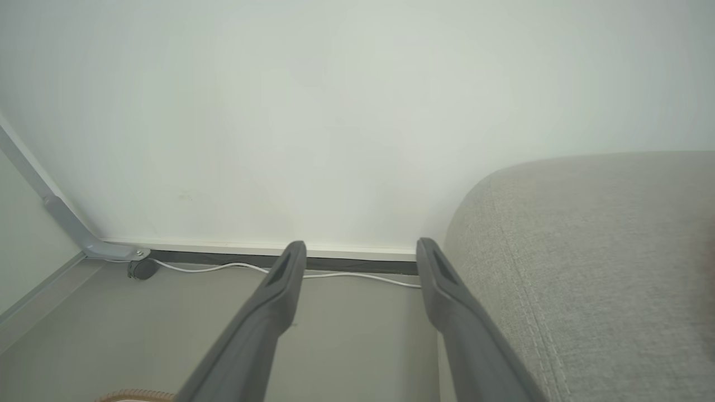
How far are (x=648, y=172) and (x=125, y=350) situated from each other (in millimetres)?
880

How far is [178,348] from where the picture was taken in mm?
563

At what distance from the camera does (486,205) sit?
27.5 centimetres

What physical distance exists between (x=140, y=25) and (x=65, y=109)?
0.299 meters

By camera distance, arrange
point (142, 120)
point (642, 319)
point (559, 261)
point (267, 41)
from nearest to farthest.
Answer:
point (642, 319), point (559, 261), point (267, 41), point (142, 120)

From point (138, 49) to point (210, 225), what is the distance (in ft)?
1.255

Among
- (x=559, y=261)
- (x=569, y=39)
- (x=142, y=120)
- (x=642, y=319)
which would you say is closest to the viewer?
(x=642, y=319)

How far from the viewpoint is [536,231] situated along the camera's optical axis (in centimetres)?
20.7

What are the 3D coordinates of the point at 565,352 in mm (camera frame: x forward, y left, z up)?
(136, -106, -66)

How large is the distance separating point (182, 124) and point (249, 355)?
600 mm

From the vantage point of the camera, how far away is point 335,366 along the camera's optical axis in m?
0.498

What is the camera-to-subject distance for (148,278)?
2.462 feet

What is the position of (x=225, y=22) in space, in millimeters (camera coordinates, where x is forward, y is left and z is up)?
(406, 200, 303)

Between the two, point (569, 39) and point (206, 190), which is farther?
point (206, 190)

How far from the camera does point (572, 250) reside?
178 mm

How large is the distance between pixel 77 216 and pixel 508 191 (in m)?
1.037

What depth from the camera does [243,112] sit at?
0.489 metres

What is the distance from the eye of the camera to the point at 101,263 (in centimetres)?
82.4

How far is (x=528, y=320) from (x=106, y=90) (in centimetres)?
74.6

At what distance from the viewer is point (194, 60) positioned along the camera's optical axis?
1.470ft

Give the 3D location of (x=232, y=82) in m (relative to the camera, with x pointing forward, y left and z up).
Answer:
(0.459, 0.212, 0.237)

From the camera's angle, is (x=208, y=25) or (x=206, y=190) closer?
(x=208, y=25)

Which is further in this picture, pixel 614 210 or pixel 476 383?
pixel 614 210
